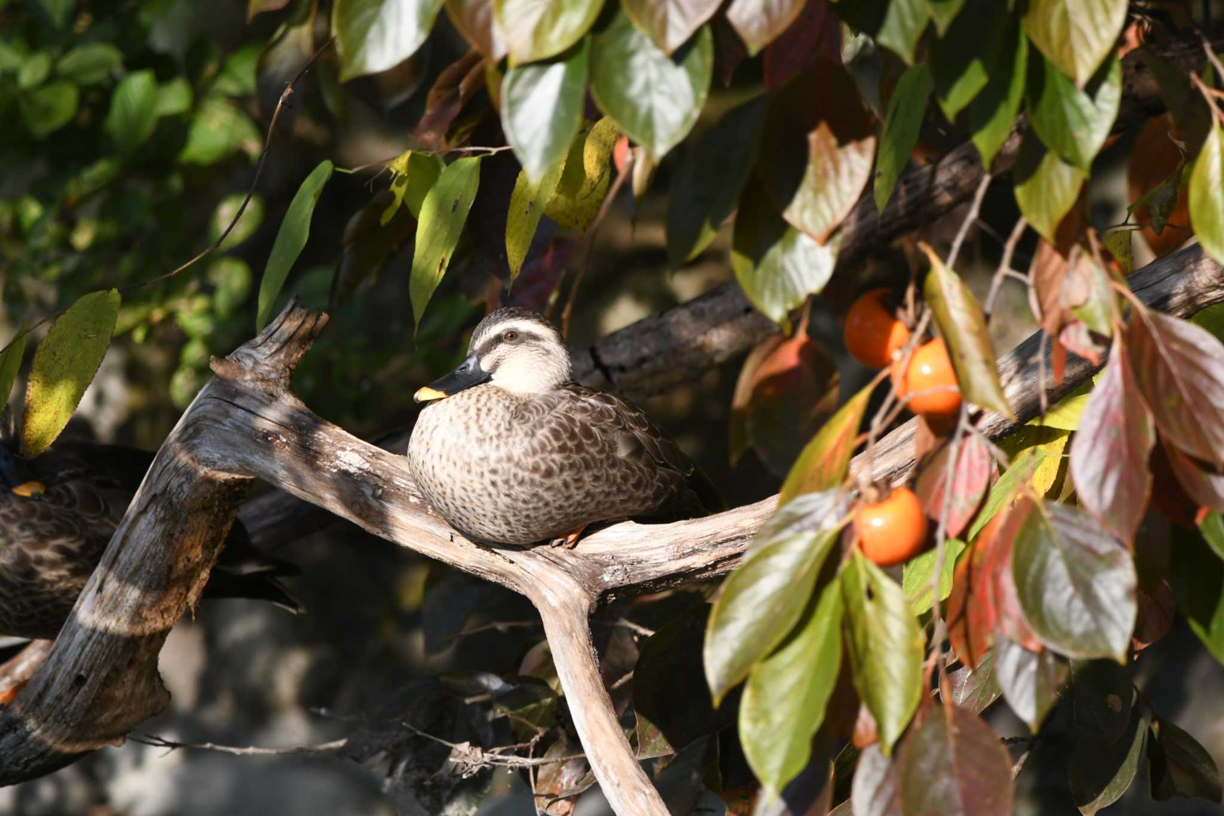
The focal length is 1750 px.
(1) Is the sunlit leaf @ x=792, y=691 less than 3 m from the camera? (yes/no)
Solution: Yes
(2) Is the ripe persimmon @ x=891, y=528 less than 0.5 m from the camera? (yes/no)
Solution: No
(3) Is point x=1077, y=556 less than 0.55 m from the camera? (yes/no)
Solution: No
